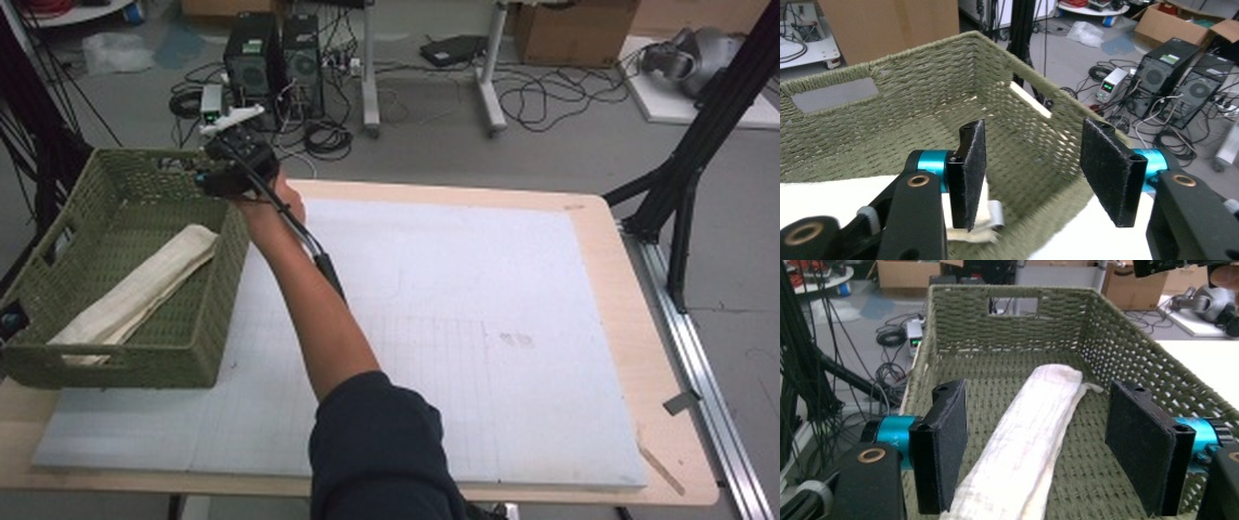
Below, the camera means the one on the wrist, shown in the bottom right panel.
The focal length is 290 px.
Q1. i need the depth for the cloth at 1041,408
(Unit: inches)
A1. 14.2 in

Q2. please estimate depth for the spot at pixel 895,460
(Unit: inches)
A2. 2.6 in

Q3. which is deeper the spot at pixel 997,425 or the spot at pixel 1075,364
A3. The spot at pixel 1075,364

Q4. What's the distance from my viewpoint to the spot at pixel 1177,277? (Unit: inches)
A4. 106.5 in

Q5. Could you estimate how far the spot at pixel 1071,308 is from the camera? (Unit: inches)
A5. 18.5 in

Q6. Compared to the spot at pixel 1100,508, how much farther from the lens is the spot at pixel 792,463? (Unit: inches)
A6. 29.6 in

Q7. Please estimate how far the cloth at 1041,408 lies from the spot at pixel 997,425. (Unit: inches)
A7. 2.4 in

